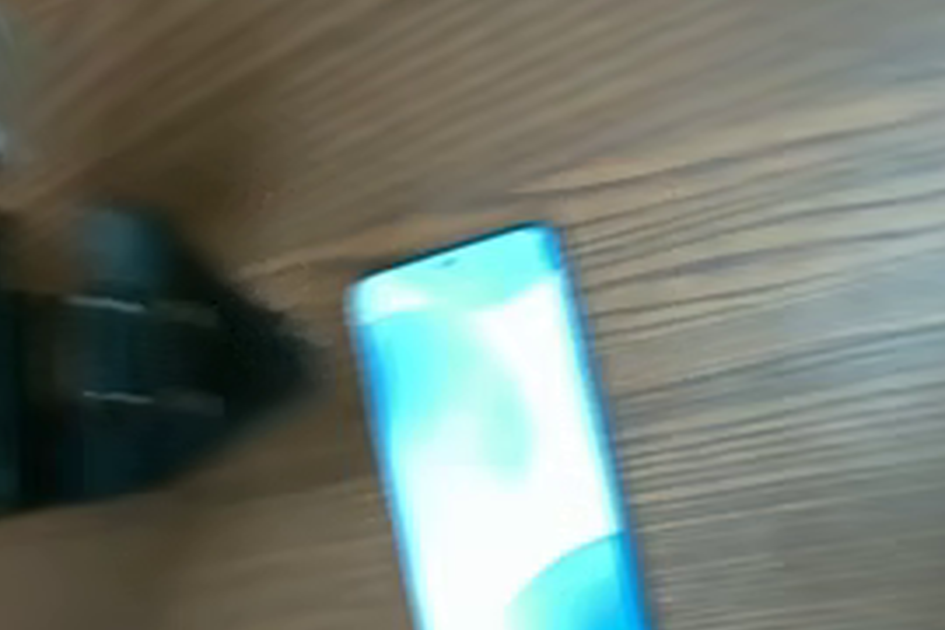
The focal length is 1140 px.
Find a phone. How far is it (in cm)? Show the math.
Position in the image: (516, 547)
Opposite edges: (393, 516), (615, 466)
Size in the image = √((615 − 393)² + (516 − 466)²) = 228 px
True size ≈ 7.6 cm
Distance = focal length × true size / size in the image = 1140 × 7.6 / 228 = 38.0 cm
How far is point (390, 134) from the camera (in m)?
0.39
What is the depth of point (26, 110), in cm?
44.3
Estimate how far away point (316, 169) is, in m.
0.40
